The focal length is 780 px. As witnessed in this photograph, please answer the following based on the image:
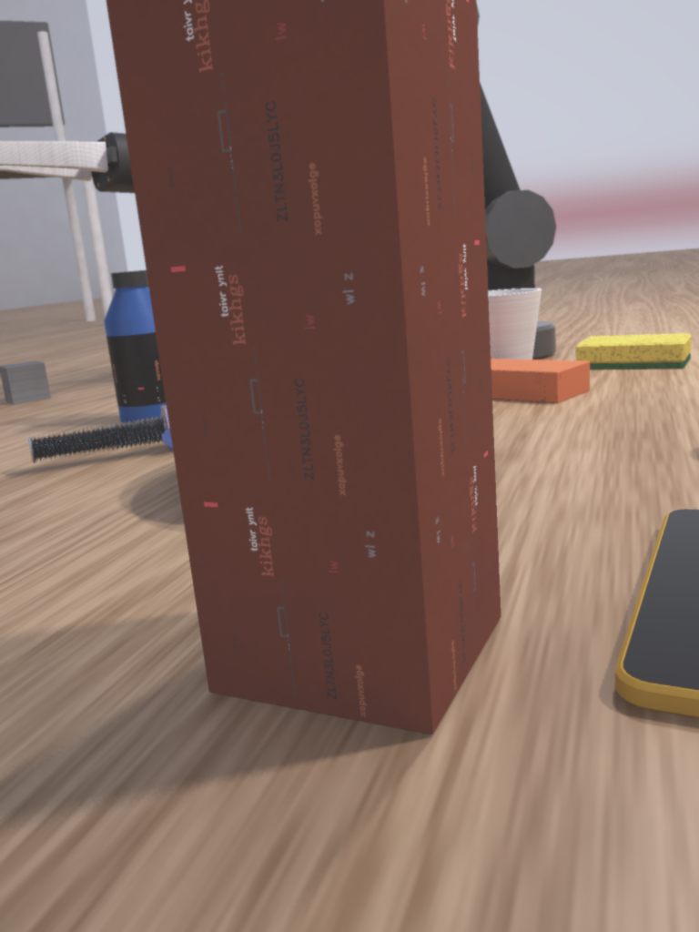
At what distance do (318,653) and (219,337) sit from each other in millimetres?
89

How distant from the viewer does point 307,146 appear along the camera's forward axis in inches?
6.98

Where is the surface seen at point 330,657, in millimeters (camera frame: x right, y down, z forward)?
(-5, 52, 214)

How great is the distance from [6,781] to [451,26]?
8.93 inches

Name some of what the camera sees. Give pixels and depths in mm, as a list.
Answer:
- bottle (134, 349): 664 mm
- block (25, 382): 858 mm

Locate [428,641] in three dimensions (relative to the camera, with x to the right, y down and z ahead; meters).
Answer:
(0.020, 0.045, 0.200)

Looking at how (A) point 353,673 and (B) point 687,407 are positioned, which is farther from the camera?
(B) point 687,407

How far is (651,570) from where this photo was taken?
27.7 centimetres

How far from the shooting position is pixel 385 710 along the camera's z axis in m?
0.211

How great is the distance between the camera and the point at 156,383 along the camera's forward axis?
2.218 feet

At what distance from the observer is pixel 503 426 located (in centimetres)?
55.0

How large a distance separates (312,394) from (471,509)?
6.6 centimetres

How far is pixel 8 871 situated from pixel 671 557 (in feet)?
0.756

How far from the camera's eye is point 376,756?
20.1cm

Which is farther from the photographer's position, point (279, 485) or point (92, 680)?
point (92, 680)

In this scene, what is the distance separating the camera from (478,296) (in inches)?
9.08

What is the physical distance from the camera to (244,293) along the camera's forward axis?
7.66 inches

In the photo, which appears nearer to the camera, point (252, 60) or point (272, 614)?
point (252, 60)
